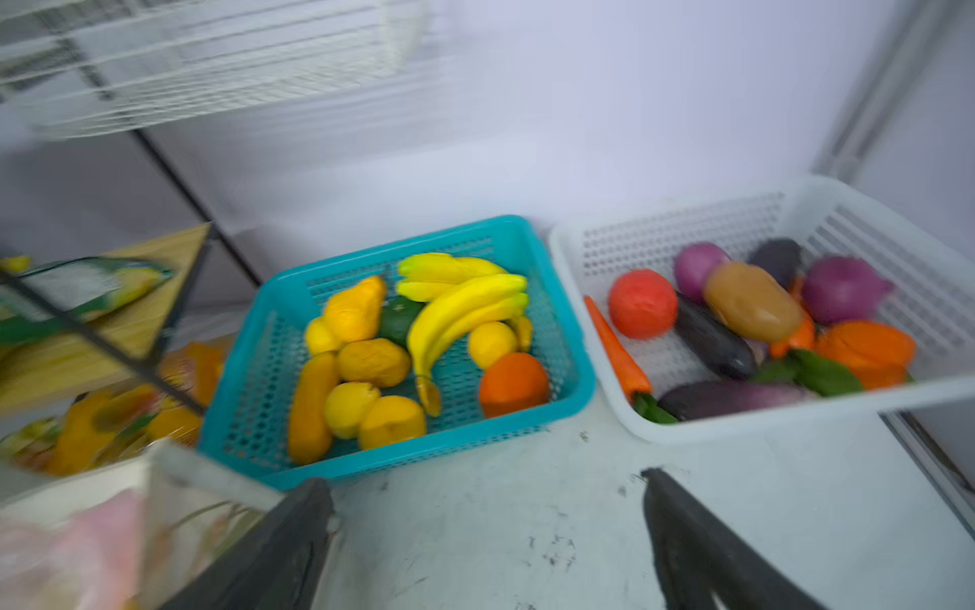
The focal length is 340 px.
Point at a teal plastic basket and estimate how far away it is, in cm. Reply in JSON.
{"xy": [245, 426], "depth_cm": 33.9}
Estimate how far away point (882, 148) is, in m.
0.372
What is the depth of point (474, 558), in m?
0.306
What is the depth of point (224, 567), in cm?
6.4
